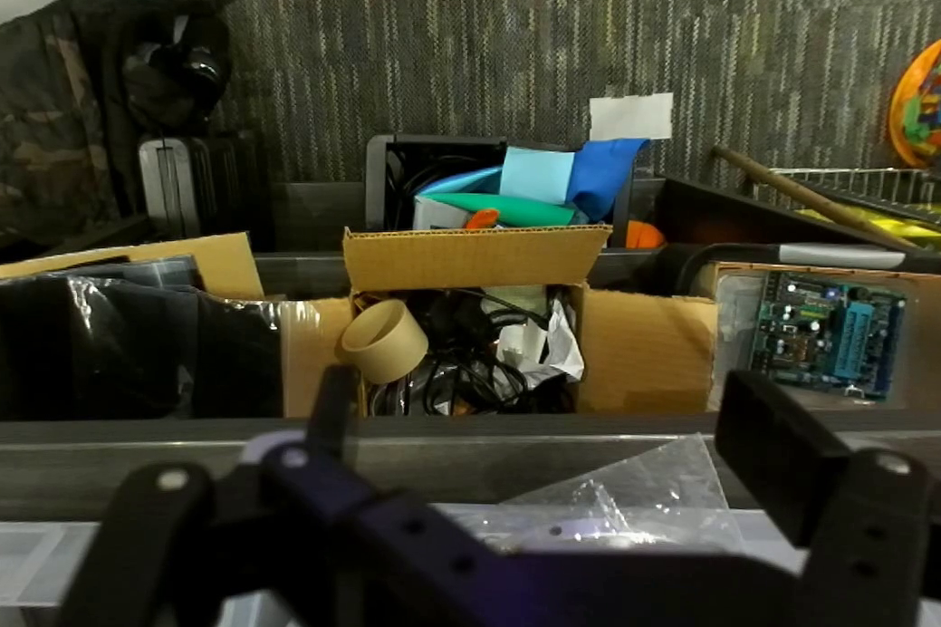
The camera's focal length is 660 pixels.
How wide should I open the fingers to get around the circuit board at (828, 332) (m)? I'd estimate 0.125 m.
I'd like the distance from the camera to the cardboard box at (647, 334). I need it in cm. Its depth is about 57.7 cm.
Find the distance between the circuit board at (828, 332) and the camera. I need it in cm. It's roughly 58.6 cm from the lens.
